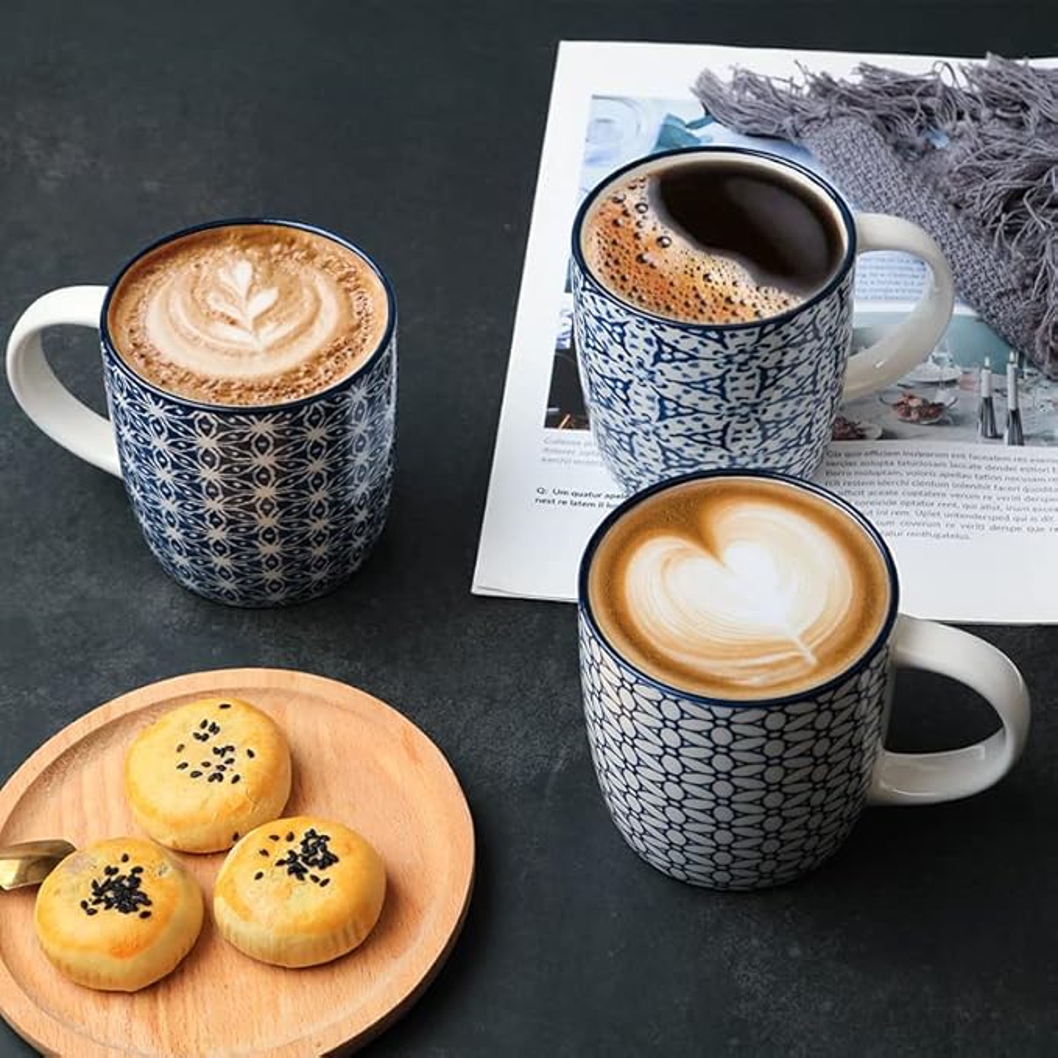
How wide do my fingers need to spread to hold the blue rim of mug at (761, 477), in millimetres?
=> That'd be about 87 mm.
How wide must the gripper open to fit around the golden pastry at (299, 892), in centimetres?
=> roughly 4.9 cm
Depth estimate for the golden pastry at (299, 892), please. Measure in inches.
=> The golden pastry at (299, 892) sits about 29.4 in away.
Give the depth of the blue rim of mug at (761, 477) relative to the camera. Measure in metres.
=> Roughly 0.781 m from the viewpoint.
